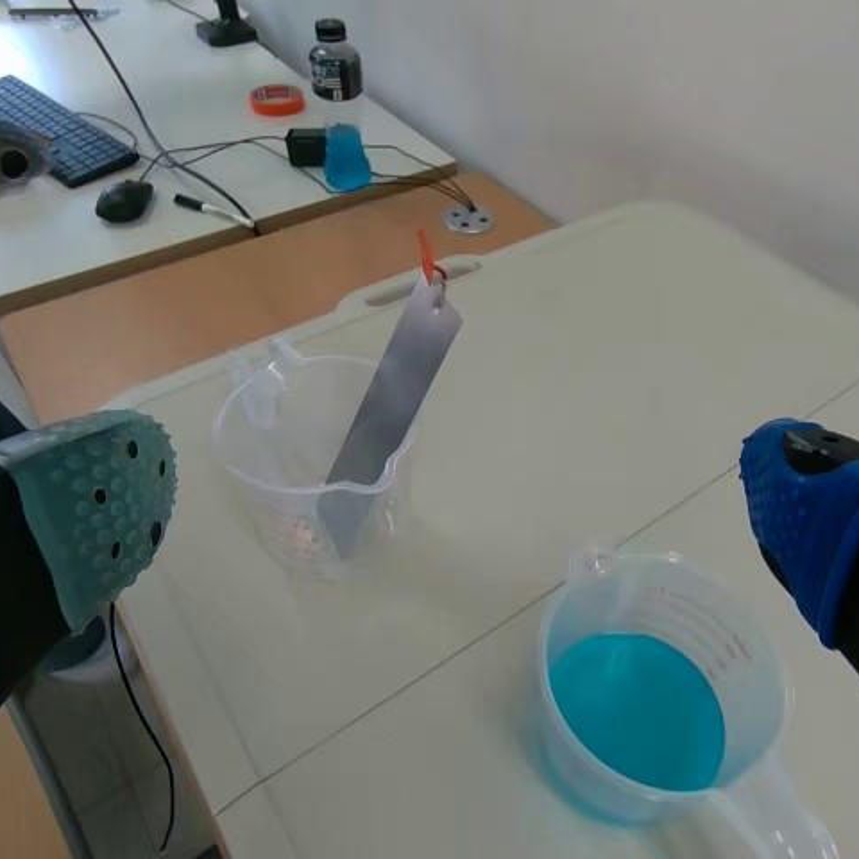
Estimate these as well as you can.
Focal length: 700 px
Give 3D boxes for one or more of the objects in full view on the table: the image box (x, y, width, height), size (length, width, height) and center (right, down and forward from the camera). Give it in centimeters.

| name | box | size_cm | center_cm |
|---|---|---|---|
| measuring cup | [213, 338, 202, 240] | [9.8, 8.7, 8.7] | [-5.1, 2.0, 36.2] |

